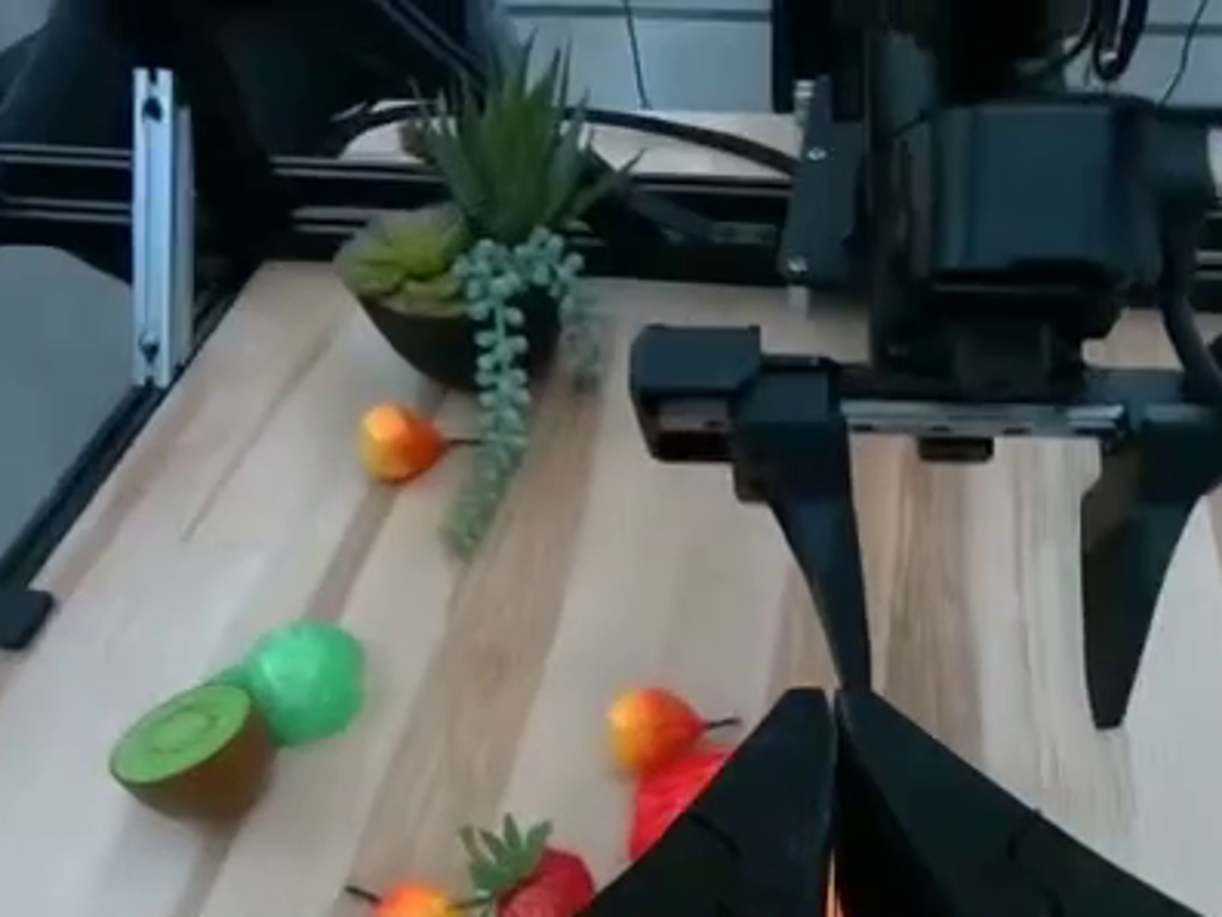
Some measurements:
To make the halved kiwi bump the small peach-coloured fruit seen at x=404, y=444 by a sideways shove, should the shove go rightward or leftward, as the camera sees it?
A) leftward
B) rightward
B)
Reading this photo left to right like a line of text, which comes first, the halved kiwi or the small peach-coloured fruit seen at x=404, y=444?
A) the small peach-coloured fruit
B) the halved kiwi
B)
